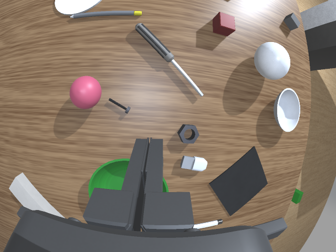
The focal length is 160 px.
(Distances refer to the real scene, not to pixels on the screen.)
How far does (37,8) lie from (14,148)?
25.6 centimetres

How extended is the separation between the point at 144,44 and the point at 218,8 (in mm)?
154

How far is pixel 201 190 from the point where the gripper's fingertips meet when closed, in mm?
188

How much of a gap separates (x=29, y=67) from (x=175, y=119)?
0.842 feet

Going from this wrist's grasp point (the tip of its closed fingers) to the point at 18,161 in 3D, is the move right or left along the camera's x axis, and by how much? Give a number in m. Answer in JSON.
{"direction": "left", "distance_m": 0.255}

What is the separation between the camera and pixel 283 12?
0.790 feet

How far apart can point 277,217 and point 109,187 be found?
449 mm

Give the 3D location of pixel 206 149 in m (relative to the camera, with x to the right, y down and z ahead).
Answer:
(0.060, 0.038, 0.239)

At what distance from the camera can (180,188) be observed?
240 millimetres

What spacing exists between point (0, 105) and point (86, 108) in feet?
0.673

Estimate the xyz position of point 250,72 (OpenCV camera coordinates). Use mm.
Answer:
(146, -95, 238)

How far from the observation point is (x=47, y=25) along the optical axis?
0.543ft

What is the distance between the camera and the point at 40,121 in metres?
0.186

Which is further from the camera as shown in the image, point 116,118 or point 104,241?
point 116,118

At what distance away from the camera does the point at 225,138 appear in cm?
24.3

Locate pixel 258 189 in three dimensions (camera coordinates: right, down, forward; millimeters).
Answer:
(190, 135, 273)

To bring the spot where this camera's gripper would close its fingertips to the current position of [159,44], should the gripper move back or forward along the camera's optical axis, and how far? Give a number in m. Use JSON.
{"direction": "forward", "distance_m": 0.093}

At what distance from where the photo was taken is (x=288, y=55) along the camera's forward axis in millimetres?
177

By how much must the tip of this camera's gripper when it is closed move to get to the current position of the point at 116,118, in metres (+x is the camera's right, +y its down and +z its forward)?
(-0.061, -0.026, 0.109)

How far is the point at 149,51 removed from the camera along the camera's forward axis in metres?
0.205

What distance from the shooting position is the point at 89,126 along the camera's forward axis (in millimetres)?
203

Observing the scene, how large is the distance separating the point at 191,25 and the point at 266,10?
0.693 ft

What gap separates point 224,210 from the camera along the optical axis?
0.265 m
